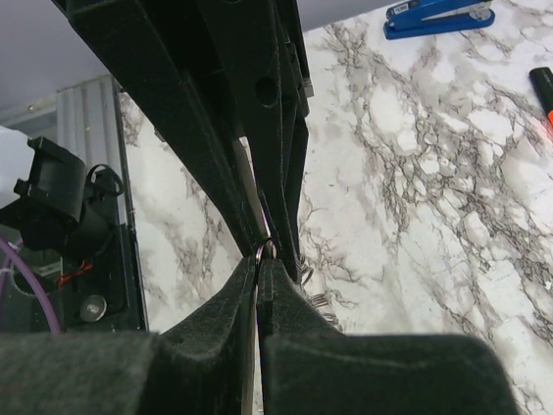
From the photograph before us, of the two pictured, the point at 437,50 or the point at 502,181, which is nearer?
the point at 502,181

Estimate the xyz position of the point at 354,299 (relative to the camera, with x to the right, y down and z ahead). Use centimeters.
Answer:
(7.9, 9.4, 39.1)

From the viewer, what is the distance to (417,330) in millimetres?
368

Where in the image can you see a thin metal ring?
[269,244]

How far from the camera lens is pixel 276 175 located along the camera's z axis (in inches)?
5.53

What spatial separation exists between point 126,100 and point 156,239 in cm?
24.8

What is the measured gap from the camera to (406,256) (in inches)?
15.89

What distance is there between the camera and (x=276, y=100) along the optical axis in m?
0.130

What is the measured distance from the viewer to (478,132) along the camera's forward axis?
1.519 ft

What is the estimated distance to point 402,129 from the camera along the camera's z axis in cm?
48.2

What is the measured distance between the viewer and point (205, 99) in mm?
132

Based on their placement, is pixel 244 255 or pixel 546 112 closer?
pixel 244 255

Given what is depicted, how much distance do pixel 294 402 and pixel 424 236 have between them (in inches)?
16.22

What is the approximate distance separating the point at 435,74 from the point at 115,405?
57.1cm

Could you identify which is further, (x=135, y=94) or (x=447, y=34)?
(x=447, y=34)

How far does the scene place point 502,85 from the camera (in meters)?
0.492

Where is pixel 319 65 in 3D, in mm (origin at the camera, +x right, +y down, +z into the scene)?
(61, -204, 558)

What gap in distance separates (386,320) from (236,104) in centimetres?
31.1
